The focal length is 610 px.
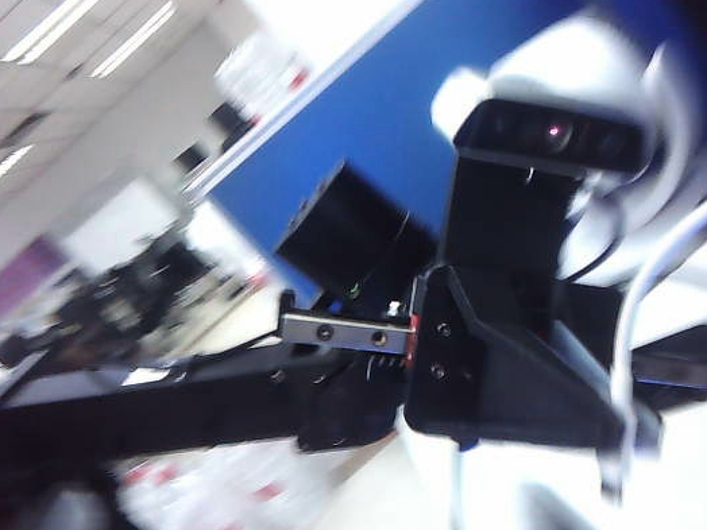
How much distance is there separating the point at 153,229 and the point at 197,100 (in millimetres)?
1278

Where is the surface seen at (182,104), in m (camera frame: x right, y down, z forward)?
(-1.591, -1.499, 5.728)

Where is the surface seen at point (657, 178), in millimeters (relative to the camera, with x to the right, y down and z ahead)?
(370, -105, 743)

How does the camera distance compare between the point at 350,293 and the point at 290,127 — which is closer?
the point at 350,293

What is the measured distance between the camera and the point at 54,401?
0.380 metres

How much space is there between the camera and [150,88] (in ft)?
18.607

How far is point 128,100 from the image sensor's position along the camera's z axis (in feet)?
18.593

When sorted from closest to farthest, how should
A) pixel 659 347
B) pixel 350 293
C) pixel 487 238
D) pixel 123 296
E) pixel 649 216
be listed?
pixel 487 238 < pixel 350 293 < pixel 659 347 < pixel 649 216 < pixel 123 296

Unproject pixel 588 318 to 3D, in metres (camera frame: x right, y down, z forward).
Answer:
(0.084, 0.019, 0.219)

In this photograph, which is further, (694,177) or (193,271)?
(193,271)

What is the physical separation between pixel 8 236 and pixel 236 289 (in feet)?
7.219

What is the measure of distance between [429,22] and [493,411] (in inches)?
29.04

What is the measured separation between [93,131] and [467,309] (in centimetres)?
608.9

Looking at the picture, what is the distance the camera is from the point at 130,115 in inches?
223.74

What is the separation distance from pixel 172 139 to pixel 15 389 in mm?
5673

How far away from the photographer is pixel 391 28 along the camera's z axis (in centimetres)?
82.9

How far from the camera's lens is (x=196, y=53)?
18.684 feet

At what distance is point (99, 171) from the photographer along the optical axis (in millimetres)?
5688

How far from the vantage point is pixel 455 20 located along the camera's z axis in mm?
837

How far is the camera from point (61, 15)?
429.3 cm

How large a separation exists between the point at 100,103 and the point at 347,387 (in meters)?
5.992

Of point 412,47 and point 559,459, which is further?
point 412,47

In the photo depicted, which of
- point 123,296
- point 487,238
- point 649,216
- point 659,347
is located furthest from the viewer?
point 123,296
